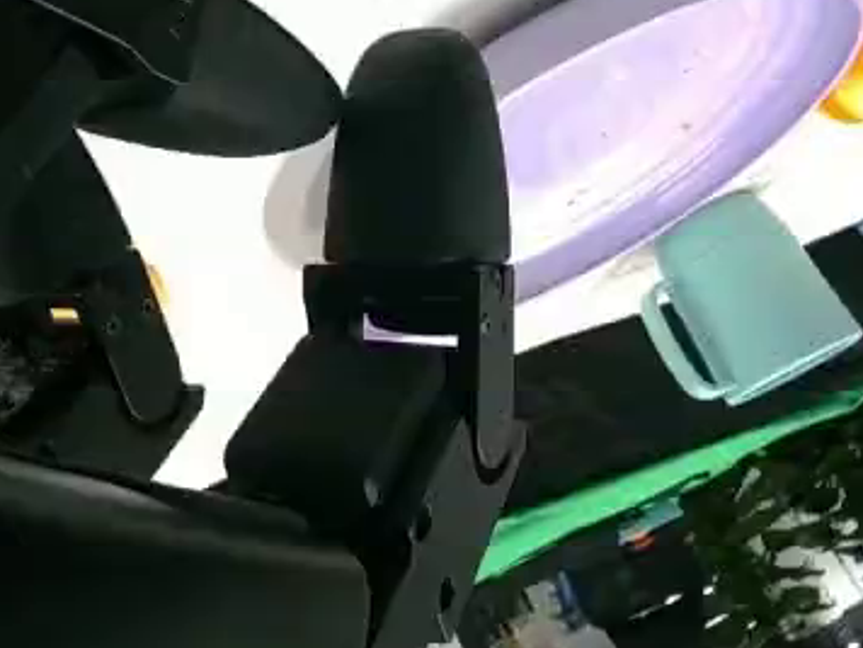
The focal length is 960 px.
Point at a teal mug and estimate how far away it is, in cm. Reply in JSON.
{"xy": [747, 299], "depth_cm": 48.1}
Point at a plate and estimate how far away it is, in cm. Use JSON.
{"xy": [675, 98], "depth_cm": 33.9}
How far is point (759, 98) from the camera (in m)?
0.344
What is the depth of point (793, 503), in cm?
371.6
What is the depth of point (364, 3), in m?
0.216
